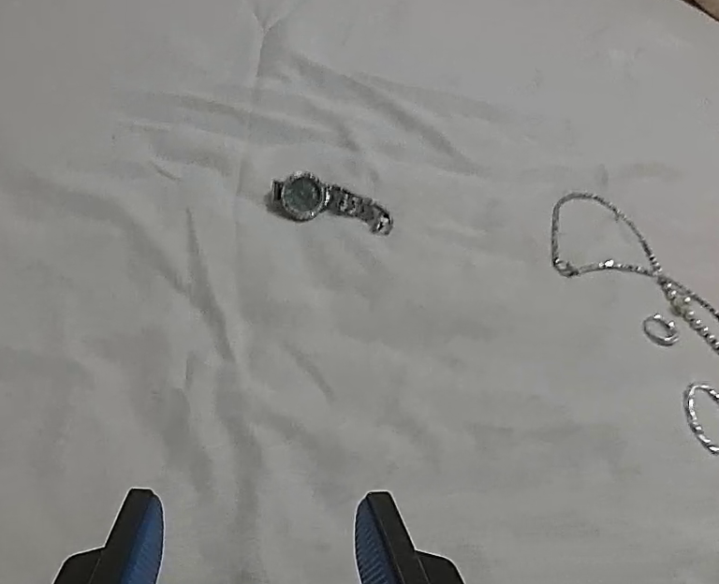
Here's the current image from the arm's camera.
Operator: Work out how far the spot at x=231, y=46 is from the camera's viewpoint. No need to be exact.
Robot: The spot at x=231, y=46 sits about 40 cm away.
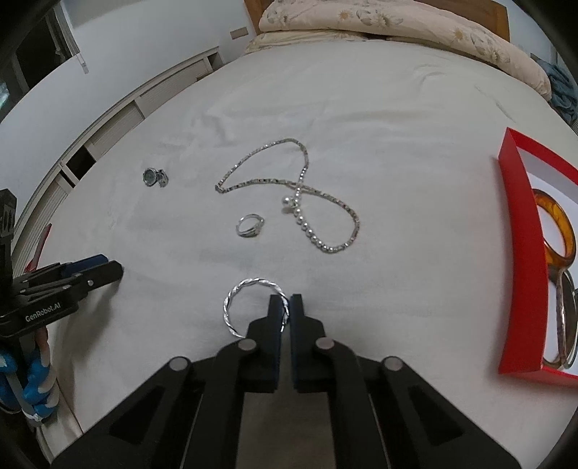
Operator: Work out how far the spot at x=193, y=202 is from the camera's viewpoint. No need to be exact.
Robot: The spot at x=193, y=202 sits about 19 cm away.
